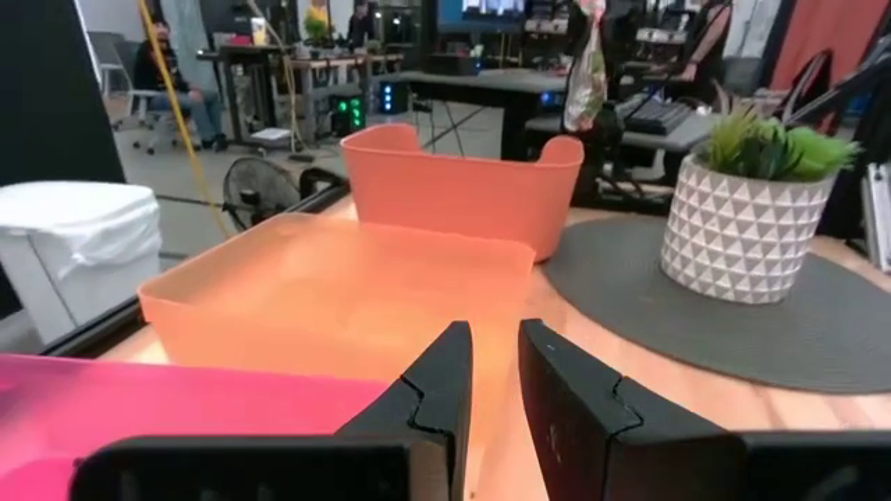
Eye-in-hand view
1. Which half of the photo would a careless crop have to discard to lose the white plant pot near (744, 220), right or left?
Right.
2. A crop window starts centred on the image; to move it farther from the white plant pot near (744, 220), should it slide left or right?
Left.
